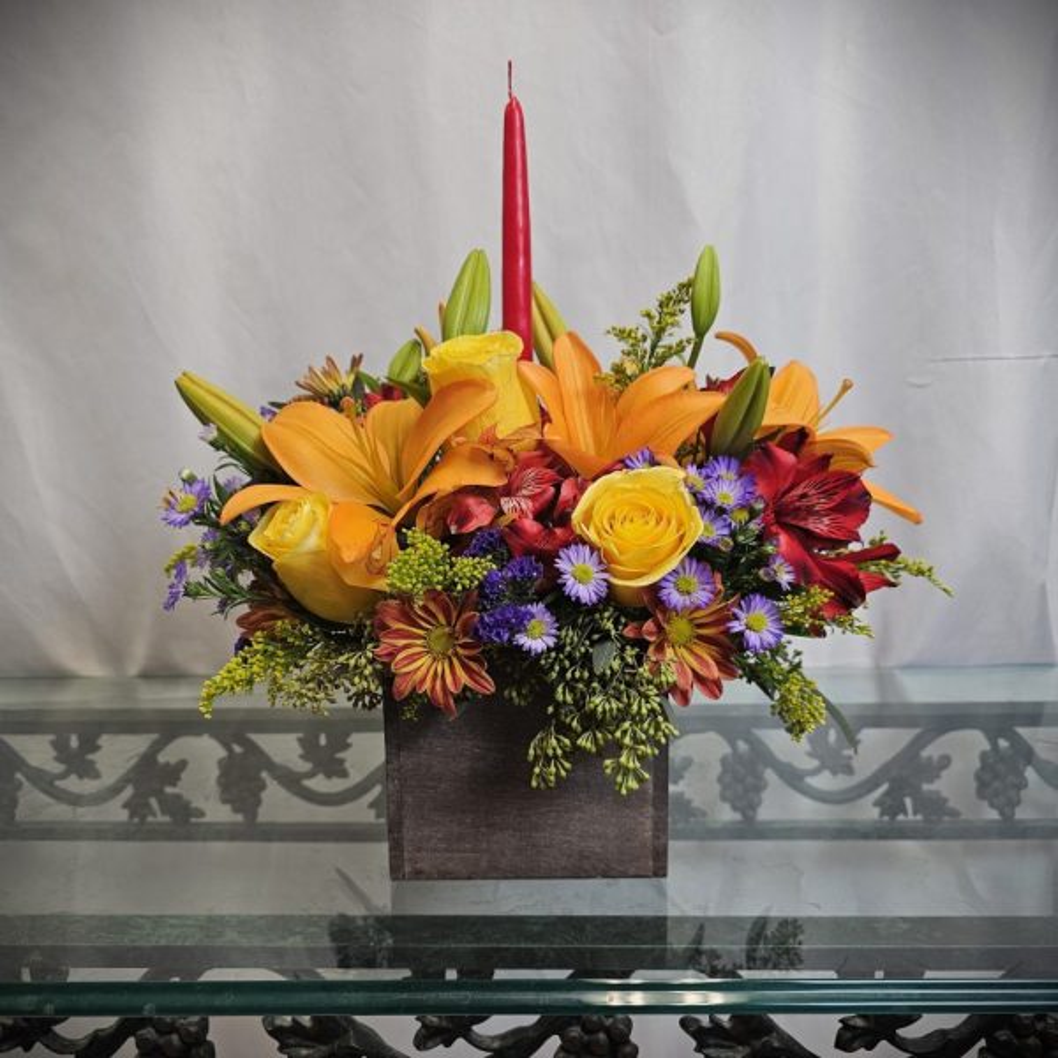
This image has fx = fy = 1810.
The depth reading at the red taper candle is 87.0 centimetres.
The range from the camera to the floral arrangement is 81.2 centimetres.
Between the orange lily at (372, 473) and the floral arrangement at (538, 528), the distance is 9.0 centimetres.
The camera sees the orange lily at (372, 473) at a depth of 85.1 centimetres.
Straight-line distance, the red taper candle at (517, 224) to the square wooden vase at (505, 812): 28.4 centimetres.
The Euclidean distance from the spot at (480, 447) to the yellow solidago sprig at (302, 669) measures 14.8 centimetres.
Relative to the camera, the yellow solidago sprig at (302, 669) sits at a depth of 87.5 centimetres.
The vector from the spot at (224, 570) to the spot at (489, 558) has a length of 14.4 centimetres.
